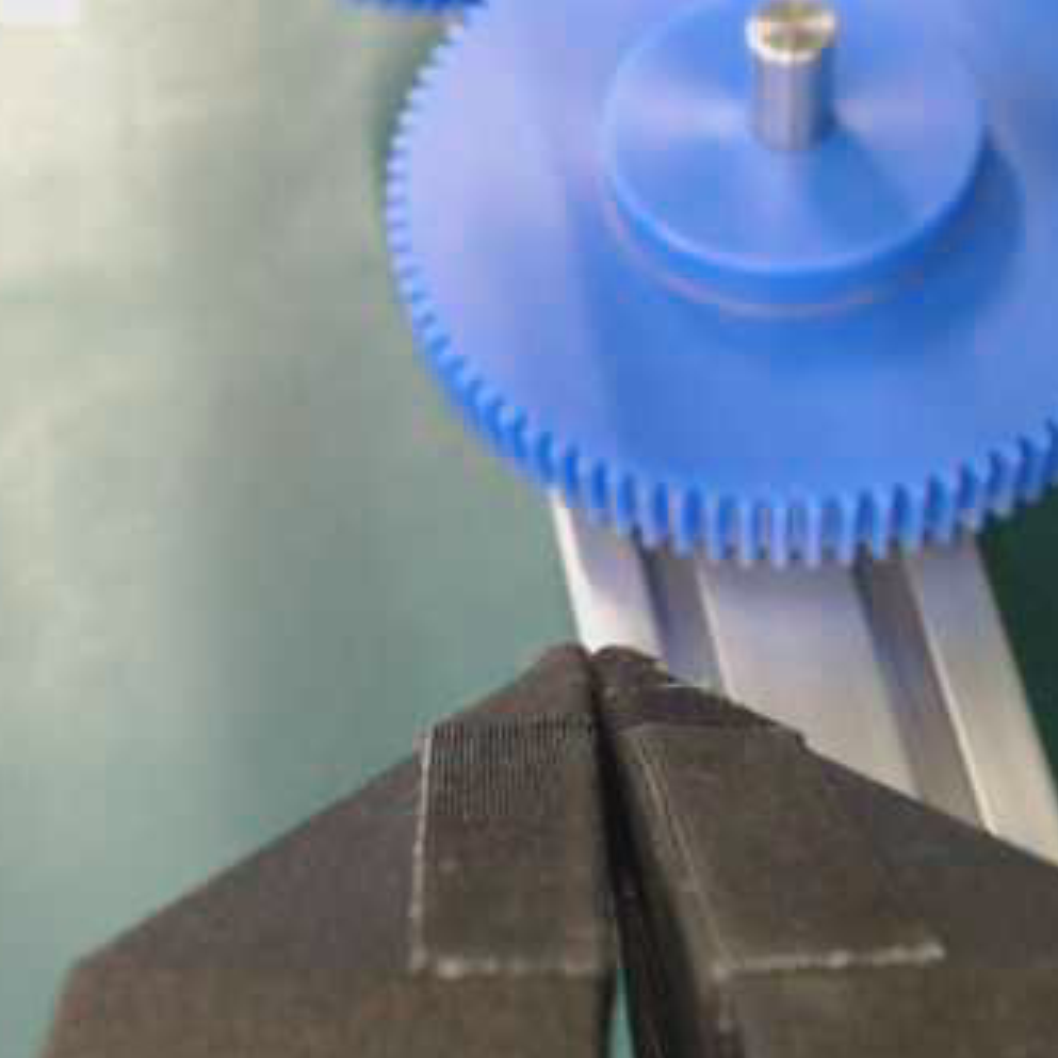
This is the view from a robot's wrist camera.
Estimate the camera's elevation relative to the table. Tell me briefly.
It's 0.290 m up.

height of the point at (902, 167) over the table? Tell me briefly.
Its height is 0.065 m.

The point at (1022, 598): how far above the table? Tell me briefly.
It's 0.000 m up.

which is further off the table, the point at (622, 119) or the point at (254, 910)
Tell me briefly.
It's the point at (254, 910).

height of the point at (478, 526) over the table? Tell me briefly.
It's 0.000 m up.

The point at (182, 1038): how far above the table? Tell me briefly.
It's 0.218 m up.

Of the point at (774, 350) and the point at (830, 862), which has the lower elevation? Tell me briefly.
The point at (774, 350) is lower.

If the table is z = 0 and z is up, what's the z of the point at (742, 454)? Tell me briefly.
It's 0.056 m up.

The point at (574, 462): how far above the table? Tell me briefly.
Its height is 0.054 m.

